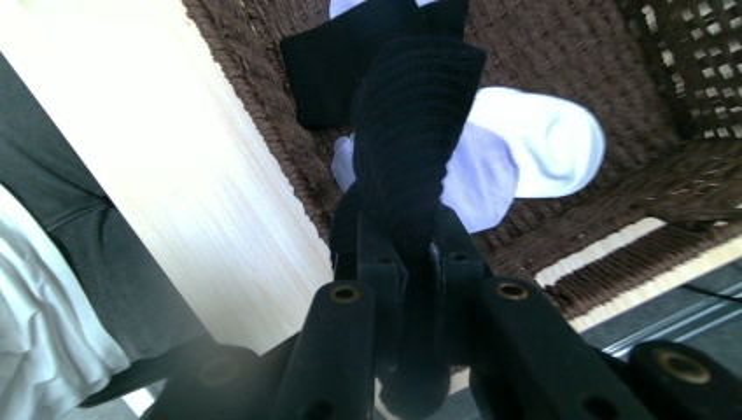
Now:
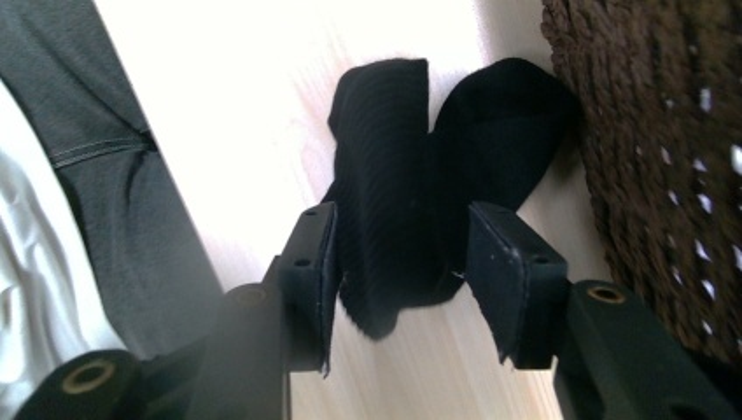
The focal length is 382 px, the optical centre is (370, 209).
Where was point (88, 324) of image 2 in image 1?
[90, 333]
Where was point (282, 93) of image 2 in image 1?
[175, 162]
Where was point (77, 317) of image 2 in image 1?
[82, 330]
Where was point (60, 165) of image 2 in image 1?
[50, 229]
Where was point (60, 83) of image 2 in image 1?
[39, 175]
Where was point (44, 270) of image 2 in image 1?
[53, 300]
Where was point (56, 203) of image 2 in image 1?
[53, 255]
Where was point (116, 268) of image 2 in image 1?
[102, 290]
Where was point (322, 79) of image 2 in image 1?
[194, 151]
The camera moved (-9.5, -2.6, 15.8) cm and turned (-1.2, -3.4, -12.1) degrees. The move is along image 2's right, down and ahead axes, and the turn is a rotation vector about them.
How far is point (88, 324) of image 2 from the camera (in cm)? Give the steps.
Same point in image 1: (90, 333)
Lens distortion: small
With the camera's turn undone = (90, 333) rotated by (1.2, 3.4, 12.1) degrees = (107, 263)
Parallax in y = 263 - 324 = -61 px
Pixels from centre = 263 - 209 = 54 px
Depth = (focal length * move down - pixels from centre * move ahead) / parallax = (382 * (-2.6) - 54 * 15.8) / (-61) = (-993.2 - 853.2) / (-61) = -1846.4 / (-61) = 30.3 cm
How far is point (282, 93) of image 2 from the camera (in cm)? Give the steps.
Same point in image 1: (175, 162)
Lens distortion: small
With the camera's turn undone = (175, 162) rotated by (1.2, 3.4, 12.1) degrees = (216, 119)
Parallax in x = 216 - 282 = -66 px
Pixels from centre = 216 - 370 = -154 px
Depth = (focal length * move right - pixels from centre * move ahead) / parallax = (382 * (-9.5) - (-154) * 15.8) / (-66) = (-3629 - (-2433.2)) / (-66) = -1195.8 / (-66) = 18.1 cm
